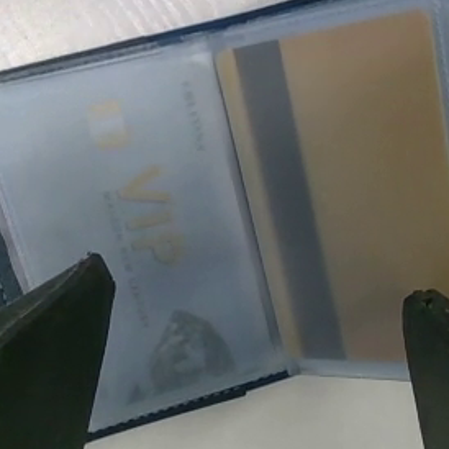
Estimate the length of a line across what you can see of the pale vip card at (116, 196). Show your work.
True size ≈ 9.4 cm
Opposite edges: (87, 67), (165, 406)
Apparent size = √((165 - 87)² + (406 - 67)²) = 348 px
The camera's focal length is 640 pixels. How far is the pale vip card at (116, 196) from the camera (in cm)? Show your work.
Distance = focal length · true size / apparent size = 640 · 9.4 / 348 = 17.3 cm
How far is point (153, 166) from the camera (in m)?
0.17
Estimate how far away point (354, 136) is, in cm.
14.8
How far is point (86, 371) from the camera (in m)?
0.15
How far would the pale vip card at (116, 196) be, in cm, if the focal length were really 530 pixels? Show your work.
Distance = focal length · true size / apparent size = 530 · 9.4 / 348 = 14.3 cm
